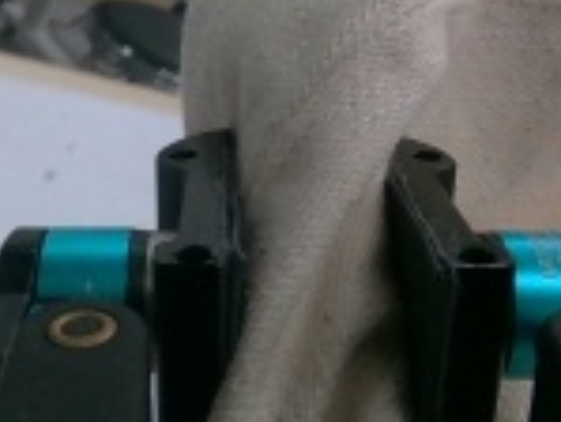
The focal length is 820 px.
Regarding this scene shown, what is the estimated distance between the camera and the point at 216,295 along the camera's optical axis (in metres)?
0.086

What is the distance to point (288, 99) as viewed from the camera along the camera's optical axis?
11.3 centimetres

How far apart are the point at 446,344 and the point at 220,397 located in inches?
0.96

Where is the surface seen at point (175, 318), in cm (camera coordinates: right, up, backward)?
(-1.1, -1.1, -8.6)

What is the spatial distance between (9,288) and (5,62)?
1.252 ft

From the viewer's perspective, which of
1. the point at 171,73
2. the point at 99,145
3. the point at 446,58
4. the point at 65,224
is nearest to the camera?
the point at 446,58

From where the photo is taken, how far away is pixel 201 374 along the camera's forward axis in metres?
0.089

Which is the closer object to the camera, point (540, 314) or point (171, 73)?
point (540, 314)

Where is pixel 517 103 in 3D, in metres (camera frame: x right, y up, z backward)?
(0.042, 0.019, -0.150)

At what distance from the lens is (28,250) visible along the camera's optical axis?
0.293 feet

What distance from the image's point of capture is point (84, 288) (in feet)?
0.288

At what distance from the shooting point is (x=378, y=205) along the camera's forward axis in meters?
0.104

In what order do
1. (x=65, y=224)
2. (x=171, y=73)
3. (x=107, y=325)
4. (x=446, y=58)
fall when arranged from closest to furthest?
(x=107, y=325) → (x=446, y=58) → (x=65, y=224) → (x=171, y=73)

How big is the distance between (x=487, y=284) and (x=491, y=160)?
0.071m

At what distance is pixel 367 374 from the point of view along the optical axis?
0.096 metres

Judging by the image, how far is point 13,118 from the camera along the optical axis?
386 millimetres

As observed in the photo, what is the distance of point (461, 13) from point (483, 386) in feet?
0.228

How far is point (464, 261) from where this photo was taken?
85 millimetres

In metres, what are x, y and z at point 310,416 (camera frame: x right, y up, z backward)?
(0.003, -0.023, -0.093)

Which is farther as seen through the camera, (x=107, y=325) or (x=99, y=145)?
(x=99, y=145)

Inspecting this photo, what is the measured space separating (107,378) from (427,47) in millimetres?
73

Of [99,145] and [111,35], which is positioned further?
[111,35]

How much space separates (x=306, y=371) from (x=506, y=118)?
7.5 centimetres
